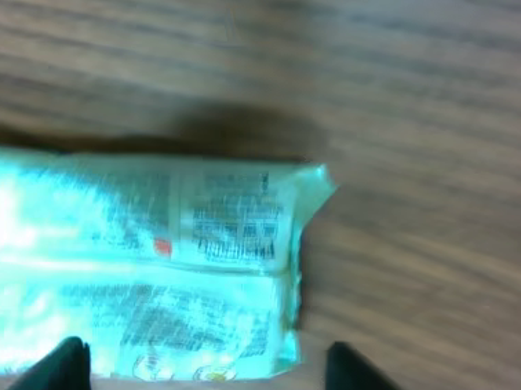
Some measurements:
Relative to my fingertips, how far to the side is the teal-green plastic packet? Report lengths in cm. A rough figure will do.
3 cm to the left
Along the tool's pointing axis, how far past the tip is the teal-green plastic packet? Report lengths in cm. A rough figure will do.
3 cm
